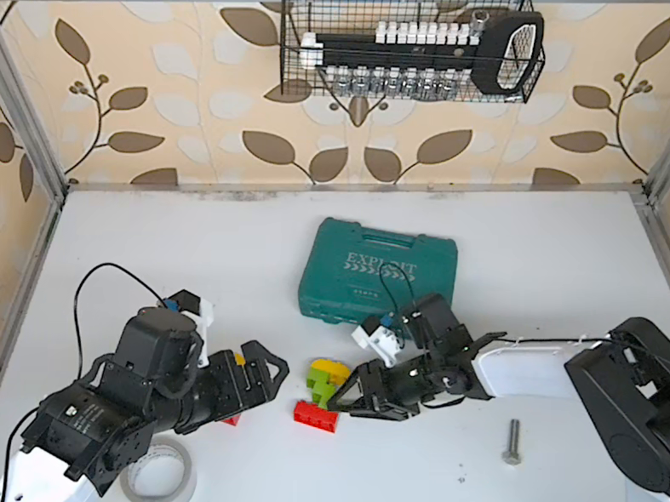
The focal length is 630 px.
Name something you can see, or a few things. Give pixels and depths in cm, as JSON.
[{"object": "black socket set rail", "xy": [501, 51], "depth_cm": 85.0}, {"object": "steel hex bolt", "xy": [512, 455], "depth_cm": 88.1}]
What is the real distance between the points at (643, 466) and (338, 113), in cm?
77.9
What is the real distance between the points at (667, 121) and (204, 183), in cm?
87.4
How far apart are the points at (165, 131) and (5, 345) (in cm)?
46.6
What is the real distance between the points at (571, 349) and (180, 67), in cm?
77.0
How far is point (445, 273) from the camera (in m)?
1.065
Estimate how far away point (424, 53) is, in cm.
86.5
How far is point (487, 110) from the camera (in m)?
1.133
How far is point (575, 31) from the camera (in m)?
0.999
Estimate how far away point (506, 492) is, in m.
0.884
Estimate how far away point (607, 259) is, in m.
1.127
